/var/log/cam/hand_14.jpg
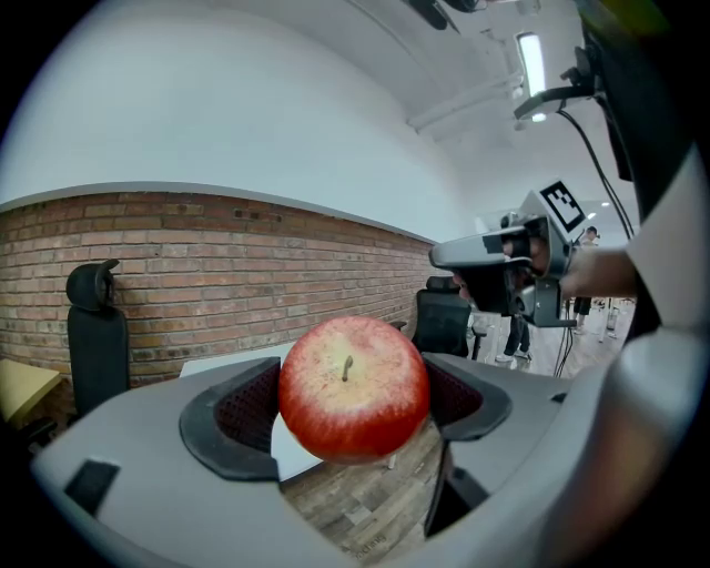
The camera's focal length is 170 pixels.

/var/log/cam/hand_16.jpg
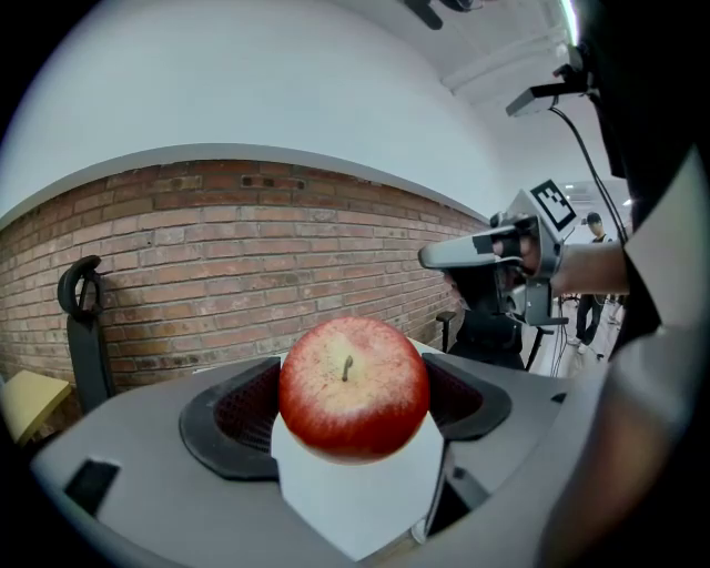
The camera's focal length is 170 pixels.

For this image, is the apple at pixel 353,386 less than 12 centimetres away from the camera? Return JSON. {"answer": true}
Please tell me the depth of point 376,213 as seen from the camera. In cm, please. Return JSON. {"answer_cm": 73.5}
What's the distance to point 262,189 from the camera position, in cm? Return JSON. {"answer_cm": 47.7}
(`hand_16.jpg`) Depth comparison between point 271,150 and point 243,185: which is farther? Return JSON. {"answer": "point 243,185"}
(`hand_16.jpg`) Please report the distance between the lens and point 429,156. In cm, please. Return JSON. {"answer_cm": 72.7}
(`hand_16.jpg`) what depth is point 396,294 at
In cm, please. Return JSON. {"answer_cm": 84.7}
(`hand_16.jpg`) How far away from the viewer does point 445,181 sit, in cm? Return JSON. {"answer_cm": 81.9}
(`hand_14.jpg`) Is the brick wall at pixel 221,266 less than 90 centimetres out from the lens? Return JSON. {"answer": true}
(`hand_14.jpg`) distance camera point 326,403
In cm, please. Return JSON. {"answer_cm": 6.7}
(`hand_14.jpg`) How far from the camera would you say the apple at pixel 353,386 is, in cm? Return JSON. {"answer_cm": 7.2}
